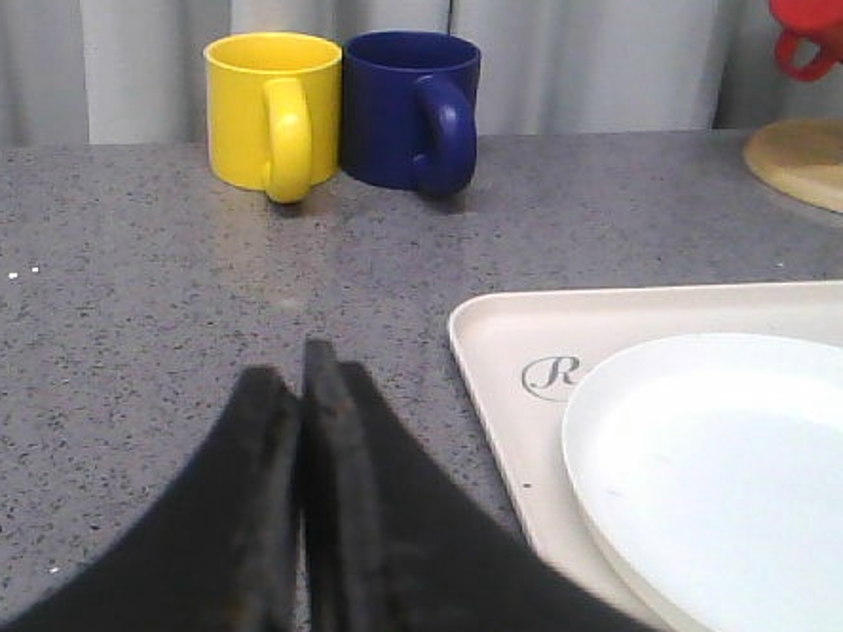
### If I drag the yellow mug at 272,80 straight away from the blue mug at 407,137, which way does it move in the image, right or left?
Left

### Which side of the yellow mug at 272,80, right or left from the camera's view, can a gripper come in from sideways with no risk of bumping the blue mug at 407,137?
Left

